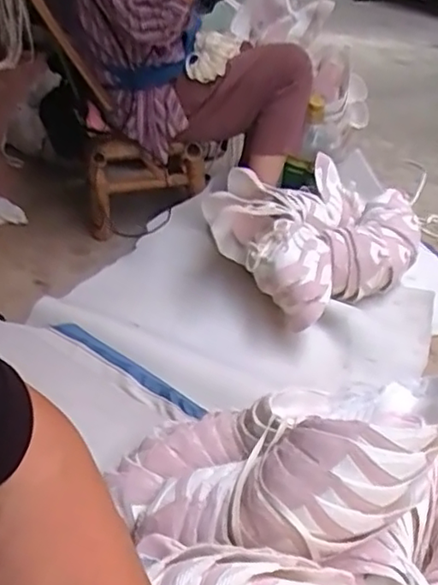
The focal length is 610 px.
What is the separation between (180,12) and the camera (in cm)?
125.3

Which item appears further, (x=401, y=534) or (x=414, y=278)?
(x=414, y=278)

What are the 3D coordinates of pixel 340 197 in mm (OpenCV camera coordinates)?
(292, -221, 1480)

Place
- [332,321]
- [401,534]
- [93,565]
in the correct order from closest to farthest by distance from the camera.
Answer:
1. [93,565]
2. [401,534]
3. [332,321]

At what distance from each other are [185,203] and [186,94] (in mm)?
244

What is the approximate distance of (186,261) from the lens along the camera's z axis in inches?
59.80

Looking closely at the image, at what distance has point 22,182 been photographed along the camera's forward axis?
179.5 centimetres

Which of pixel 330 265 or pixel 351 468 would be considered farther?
pixel 330 265

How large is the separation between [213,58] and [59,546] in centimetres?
127.3

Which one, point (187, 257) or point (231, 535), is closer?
point (231, 535)

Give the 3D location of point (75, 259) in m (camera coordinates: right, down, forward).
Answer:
(-0.336, -0.070, 1.491)

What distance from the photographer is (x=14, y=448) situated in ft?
0.841

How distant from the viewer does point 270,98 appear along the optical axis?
1473mm

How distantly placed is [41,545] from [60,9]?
1410 millimetres

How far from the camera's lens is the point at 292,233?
1.268 metres

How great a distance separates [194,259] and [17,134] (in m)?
0.783

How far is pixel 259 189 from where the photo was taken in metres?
1.379

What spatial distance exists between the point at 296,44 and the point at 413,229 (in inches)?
19.72

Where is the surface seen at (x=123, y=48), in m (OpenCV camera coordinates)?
(-0.195, -0.500, 1.380)

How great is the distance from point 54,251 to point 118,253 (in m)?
0.152

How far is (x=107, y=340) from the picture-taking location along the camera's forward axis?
121.0cm

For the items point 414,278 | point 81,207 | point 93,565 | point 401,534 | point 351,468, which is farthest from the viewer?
point 81,207

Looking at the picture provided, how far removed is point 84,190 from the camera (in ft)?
5.707
